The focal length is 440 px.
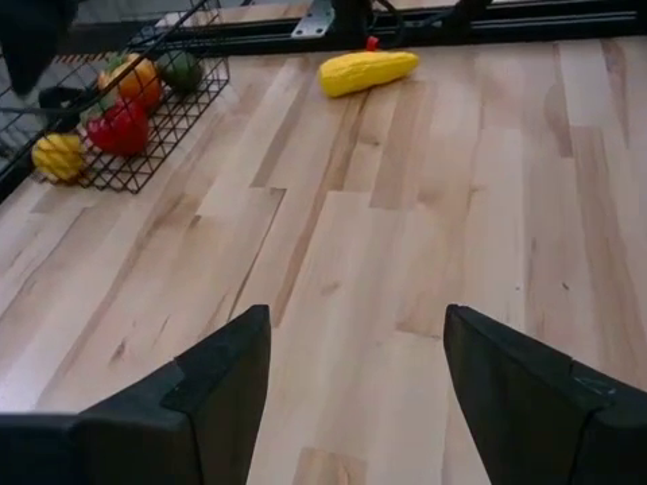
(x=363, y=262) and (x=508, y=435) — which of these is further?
(x=363, y=262)

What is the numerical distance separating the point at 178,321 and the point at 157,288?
0.046m

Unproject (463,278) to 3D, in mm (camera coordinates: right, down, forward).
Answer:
(109, 28, 341)

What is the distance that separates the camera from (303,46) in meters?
0.626

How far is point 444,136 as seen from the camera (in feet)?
1.500

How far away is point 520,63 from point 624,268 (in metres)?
0.303

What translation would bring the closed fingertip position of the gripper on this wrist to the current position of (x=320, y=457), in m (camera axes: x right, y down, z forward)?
(-0.011, 0.116, 0.165)

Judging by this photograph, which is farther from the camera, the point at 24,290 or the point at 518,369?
the point at 24,290

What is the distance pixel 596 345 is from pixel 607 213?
0.411 ft

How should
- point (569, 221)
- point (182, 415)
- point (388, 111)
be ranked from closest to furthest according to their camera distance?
point (182, 415) → point (569, 221) → point (388, 111)

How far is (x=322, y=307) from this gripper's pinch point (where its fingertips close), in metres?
0.240

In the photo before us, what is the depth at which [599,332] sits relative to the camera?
0.295m

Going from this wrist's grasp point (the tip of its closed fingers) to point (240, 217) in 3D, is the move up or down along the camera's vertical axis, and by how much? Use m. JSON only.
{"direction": "up", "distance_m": 0.045}

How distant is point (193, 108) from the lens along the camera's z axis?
0.586 metres

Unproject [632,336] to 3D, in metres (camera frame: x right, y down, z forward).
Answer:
(0.206, 0.062, 0.289)

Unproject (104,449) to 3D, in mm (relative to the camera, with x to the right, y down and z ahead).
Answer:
(-20, 19, 39)

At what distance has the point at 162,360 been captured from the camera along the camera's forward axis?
342mm

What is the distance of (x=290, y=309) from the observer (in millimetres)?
352

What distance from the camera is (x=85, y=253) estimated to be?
0.439 metres

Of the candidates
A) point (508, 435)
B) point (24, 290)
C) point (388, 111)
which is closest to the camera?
point (508, 435)

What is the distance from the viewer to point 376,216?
401 mm

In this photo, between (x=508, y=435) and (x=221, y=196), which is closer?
(x=508, y=435)

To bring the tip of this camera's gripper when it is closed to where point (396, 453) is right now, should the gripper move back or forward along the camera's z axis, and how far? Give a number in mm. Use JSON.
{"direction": "forward", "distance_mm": 159}

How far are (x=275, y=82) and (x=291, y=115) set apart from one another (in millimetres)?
86

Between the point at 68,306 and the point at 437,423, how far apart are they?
1.099 ft

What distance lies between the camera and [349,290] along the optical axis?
35.4 cm

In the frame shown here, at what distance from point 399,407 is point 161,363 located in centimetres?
18.7
